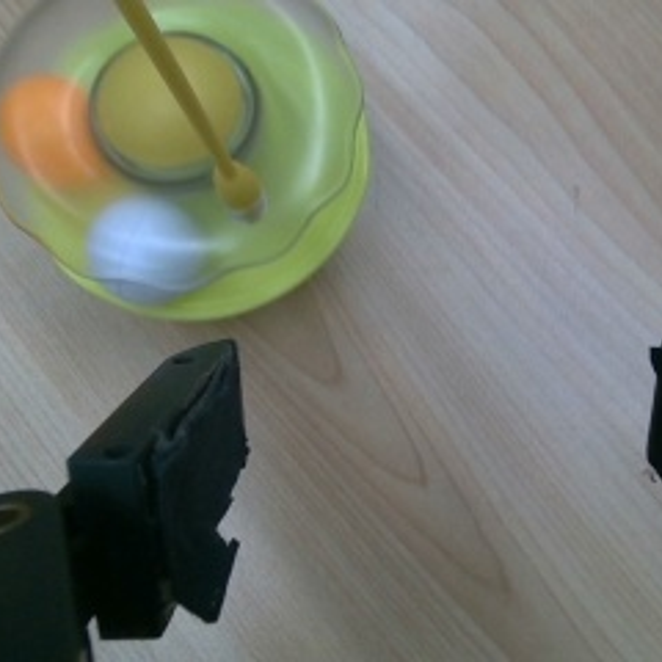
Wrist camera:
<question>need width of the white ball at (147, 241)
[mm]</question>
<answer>25 millimetres.</answer>
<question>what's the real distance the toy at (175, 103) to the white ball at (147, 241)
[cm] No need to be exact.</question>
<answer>3 centimetres.</answer>
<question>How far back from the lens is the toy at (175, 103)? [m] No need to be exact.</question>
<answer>0.13 metres.</answer>
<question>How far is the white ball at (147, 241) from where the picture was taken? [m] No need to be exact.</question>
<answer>0.13 metres.</answer>
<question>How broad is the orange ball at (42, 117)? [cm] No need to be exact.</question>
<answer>2 centimetres.</answer>
